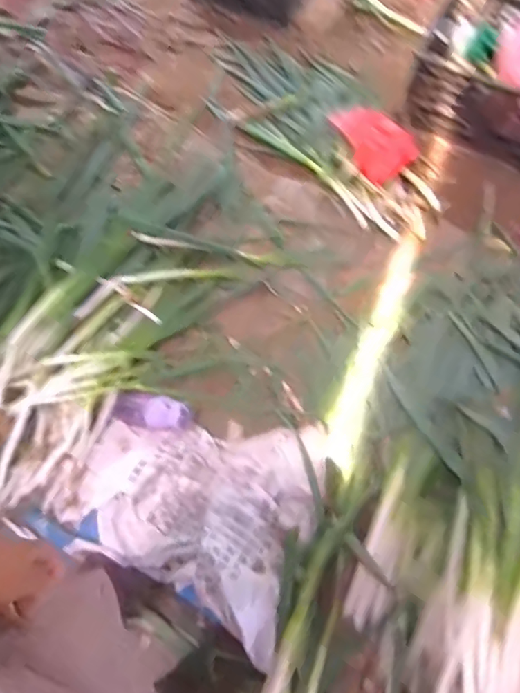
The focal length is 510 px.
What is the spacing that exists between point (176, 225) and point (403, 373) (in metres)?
0.787

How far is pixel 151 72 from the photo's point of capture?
1.773 m

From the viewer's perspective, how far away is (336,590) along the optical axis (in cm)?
109.7

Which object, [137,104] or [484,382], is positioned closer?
[484,382]

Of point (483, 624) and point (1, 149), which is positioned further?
point (1, 149)

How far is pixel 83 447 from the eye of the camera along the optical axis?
1243 millimetres

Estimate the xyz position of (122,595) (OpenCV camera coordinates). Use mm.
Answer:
(-325, 586, 1193)

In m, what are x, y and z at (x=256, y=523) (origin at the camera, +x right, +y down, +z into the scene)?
(-0.007, 0.392, 1.120)

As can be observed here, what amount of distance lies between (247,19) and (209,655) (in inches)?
85.17

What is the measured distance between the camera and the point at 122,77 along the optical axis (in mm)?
1742

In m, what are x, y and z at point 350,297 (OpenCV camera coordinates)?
(0.257, -0.138, 1.429)

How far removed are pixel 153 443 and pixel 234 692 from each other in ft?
1.861

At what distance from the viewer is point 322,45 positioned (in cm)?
216.1

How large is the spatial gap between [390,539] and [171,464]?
1.747 feet

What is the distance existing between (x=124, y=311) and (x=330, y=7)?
5.241 ft

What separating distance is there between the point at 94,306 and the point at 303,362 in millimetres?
573

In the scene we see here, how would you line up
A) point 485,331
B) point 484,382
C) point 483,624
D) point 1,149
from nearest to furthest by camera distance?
1. point 483,624
2. point 484,382
3. point 485,331
4. point 1,149

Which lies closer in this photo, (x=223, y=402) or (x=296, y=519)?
(x=296, y=519)

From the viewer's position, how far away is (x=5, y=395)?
4.029 ft

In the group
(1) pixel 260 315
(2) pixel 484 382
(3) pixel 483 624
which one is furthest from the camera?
(1) pixel 260 315

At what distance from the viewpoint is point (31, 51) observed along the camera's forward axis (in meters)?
1.835

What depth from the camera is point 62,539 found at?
1.183 meters

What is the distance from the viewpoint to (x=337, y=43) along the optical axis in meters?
2.152
